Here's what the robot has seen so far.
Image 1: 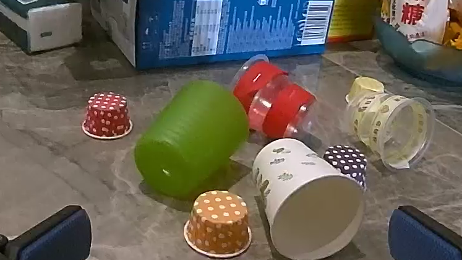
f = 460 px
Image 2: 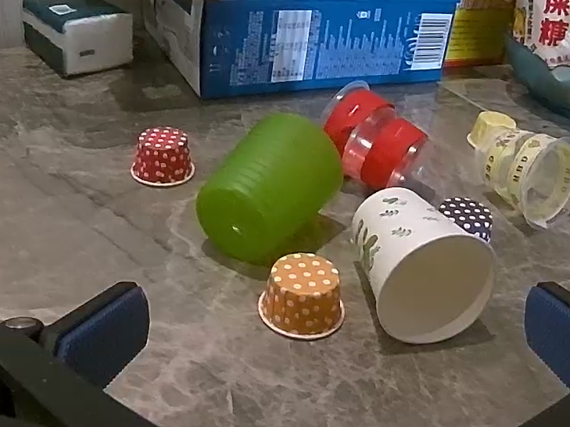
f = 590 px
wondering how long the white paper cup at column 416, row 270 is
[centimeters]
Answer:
9
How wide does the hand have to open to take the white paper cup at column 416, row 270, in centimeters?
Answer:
7
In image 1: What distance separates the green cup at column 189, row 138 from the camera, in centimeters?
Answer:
35
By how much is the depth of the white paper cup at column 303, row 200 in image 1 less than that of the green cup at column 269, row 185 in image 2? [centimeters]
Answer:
5
